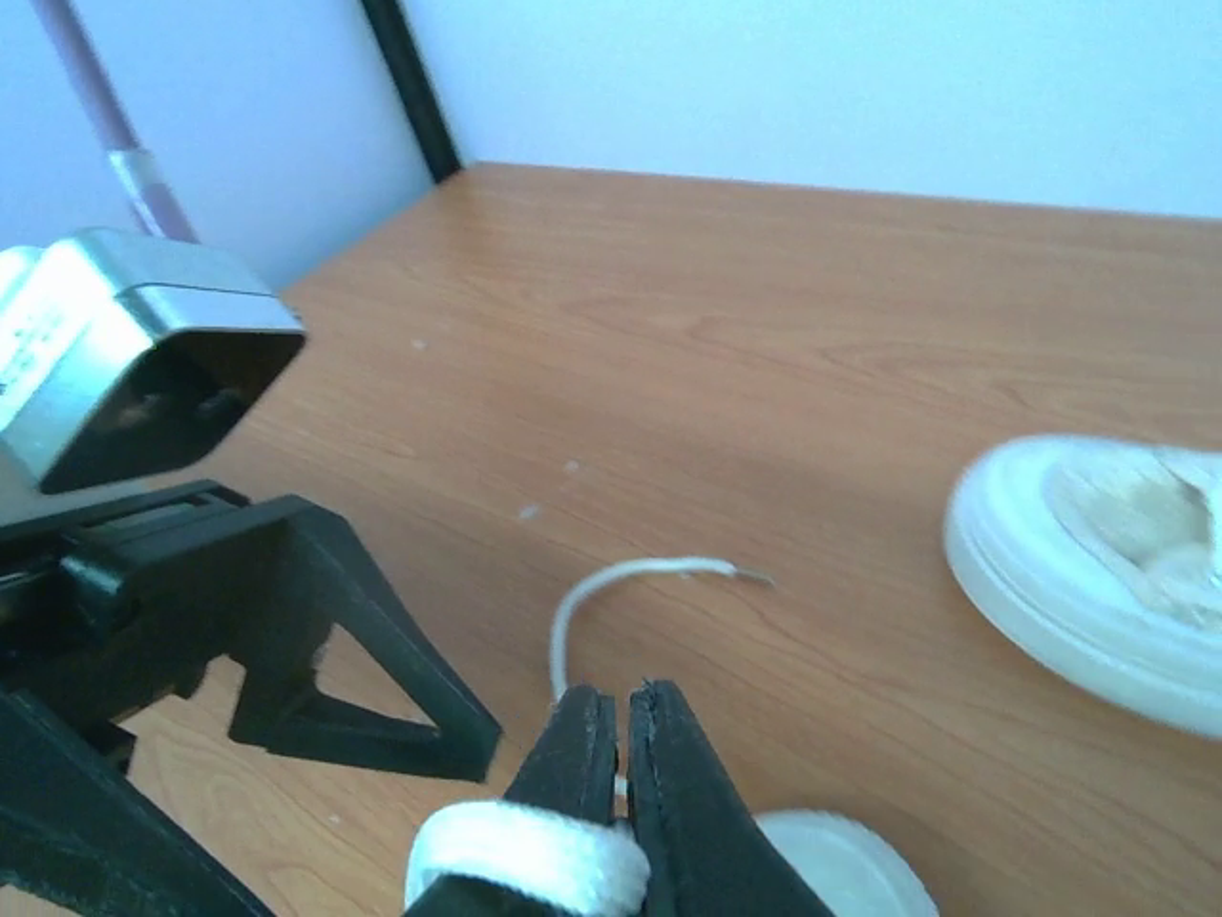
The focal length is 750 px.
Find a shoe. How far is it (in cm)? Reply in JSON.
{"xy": [1083, 543], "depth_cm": 26.2}
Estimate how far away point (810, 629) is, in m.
0.317
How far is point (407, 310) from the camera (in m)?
0.612
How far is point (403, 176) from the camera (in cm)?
82.7
